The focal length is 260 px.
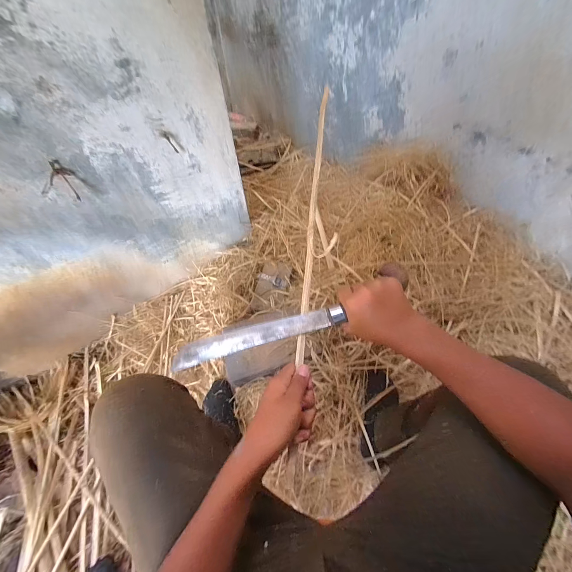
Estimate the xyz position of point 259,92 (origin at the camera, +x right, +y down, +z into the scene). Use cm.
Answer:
(-16.7, -120.0, 160.0)

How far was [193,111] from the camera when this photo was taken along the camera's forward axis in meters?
0.643

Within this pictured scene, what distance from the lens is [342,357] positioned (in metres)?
0.743

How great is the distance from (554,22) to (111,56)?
3.214 ft

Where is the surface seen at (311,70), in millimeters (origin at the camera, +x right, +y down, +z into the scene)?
(118, -1002, 1204)

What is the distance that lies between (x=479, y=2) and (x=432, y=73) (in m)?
0.178

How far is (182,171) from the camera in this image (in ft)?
2.383

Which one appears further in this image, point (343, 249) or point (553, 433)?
point (343, 249)

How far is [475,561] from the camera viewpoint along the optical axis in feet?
1.013

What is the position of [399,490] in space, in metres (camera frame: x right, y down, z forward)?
(0.167, 0.302, 0.381)

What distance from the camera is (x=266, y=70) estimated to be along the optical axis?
142.5 cm

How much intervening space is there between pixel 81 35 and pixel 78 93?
9.3 centimetres

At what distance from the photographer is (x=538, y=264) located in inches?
33.10

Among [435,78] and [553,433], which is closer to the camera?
[553,433]

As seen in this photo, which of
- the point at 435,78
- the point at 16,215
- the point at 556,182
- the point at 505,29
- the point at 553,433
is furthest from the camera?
the point at 435,78

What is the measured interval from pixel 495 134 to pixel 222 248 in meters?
0.966

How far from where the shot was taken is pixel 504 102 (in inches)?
29.30

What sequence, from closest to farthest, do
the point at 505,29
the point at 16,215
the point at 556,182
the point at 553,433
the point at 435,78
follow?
the point at 553,433, the point at 16,215, the point at 505,29, the point at 556,182, the point at 435,78

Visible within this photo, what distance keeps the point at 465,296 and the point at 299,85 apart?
4.146 ft

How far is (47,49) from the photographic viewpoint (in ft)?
1.465

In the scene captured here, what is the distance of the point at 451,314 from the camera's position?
774 mm

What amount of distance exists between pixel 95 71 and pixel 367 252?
2.642 feet

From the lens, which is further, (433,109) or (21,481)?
(433,109)
